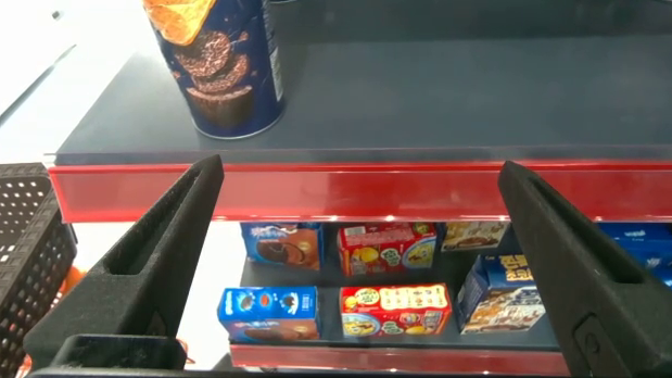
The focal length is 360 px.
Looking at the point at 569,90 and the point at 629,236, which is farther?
the point at 629,236

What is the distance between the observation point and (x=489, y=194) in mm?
216

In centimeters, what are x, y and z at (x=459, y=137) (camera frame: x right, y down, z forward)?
(7.5, -3.1, 21.8)

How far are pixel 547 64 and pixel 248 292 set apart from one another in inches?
17.00

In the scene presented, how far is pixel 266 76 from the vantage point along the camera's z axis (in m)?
0.209

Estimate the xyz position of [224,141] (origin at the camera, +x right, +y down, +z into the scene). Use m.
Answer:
(-0.070, -0.030, 0.222)

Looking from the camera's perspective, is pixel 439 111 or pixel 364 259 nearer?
pixel 439 111

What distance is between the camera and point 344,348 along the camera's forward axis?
1.686 feet

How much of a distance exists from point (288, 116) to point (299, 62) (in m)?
0.067

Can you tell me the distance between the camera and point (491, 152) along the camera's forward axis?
0.212 metres

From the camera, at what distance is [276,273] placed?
601mm

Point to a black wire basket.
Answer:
(16, 262)

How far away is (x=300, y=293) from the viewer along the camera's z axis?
48.8 centimetres

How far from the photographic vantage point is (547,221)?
9.7cm

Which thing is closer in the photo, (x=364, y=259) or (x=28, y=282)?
(x=28, y=282)

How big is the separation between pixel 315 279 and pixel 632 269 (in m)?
0.538

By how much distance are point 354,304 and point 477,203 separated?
30.5cm

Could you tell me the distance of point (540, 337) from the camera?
50.8cm
